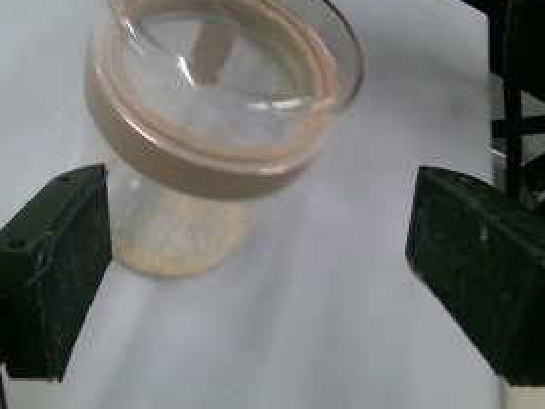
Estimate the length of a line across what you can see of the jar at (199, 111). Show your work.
Real size ≈ 7.1 cm
Endpoints: (92, 31), (291, 180)
Size in pixels = sqrt((291 - 92)^2 + (180 - 31)^2) = 249 px
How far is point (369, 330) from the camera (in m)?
0.207
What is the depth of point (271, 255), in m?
0.212
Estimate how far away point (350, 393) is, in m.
0.191
